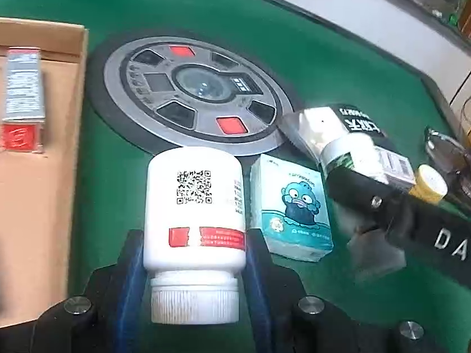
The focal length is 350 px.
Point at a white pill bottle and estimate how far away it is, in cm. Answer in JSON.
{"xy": [193, 188], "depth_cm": 10.6}
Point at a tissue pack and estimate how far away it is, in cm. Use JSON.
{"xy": [293, 211], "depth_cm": 21.6}
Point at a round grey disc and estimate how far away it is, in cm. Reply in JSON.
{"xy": [190, 93], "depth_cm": 30.7}
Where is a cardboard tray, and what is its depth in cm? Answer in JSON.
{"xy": [55, 166], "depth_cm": 20.7}
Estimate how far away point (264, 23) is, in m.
0.513
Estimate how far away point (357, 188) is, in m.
0.152
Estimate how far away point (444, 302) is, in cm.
21.1
